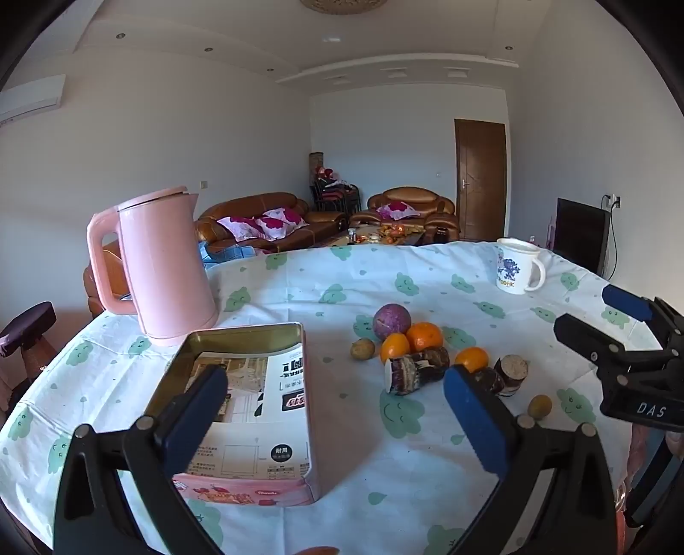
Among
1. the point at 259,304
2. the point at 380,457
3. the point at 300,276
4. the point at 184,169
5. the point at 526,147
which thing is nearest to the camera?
the point at 380,457

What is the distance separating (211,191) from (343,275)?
2803mm

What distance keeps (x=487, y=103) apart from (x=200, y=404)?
4906mm

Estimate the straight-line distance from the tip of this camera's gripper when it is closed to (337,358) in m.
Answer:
0.188

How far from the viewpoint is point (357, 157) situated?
411.2cm

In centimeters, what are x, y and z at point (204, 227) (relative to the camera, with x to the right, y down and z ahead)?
(-129.2, -64.6, 231.3)

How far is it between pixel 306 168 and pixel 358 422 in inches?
185.84

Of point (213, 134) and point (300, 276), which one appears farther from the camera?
point (213, 134)

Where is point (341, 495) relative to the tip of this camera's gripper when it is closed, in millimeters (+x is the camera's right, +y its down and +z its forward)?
(6, 118, 22)

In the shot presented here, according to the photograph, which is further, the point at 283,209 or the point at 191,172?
the point at 283,209

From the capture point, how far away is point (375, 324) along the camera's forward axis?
1.067 feet

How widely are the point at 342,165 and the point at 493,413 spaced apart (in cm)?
478.3

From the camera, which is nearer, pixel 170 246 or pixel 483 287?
pixel 170 246

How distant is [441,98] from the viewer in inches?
124.44

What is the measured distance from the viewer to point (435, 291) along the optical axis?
469mm

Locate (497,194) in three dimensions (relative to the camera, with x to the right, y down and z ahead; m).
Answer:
(2.672, -1.603, 3.478)

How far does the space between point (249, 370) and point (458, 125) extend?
461.2 cm

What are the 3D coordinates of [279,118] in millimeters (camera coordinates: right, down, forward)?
(-871, -2729, 3390)

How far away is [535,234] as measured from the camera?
99.21 inches

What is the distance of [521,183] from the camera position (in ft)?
9.316

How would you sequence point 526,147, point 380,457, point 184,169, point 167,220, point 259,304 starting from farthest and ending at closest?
point 526,147 → point 184,169 → point 259,304 → point 167,220 → point 380,457

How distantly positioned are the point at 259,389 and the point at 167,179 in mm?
2715

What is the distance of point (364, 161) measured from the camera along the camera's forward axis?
4098 mm

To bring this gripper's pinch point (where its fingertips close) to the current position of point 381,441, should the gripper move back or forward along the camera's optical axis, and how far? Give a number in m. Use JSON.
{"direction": "forward", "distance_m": 0.067}

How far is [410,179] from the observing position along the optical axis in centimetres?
392.9

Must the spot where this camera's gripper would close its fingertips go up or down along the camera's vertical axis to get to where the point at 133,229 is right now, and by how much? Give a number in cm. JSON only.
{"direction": "up", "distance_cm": 12.3}

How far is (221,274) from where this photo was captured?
48.9 centimetres
